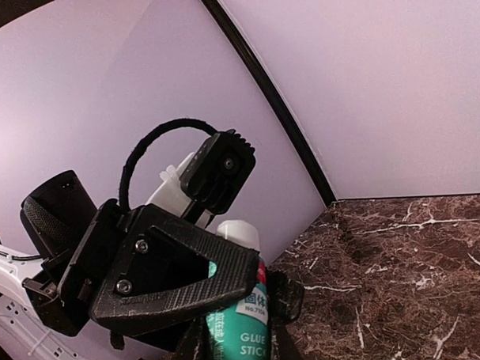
### Could you work out how far sideways the hand has to go to line up with the teal cylindrical glue stick, in cm?
right by 0.1 centimetres

